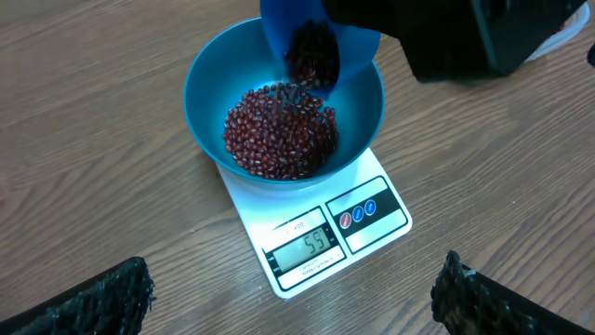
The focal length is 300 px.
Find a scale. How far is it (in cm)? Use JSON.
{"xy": [316, 232], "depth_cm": 28.8}
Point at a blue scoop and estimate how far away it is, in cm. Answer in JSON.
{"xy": [320, 46], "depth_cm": 19.1}
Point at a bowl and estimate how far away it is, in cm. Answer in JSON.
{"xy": [201, 102], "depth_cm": 26.6}
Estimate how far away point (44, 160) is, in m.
0.325
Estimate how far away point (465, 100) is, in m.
0.377
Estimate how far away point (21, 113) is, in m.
0.346
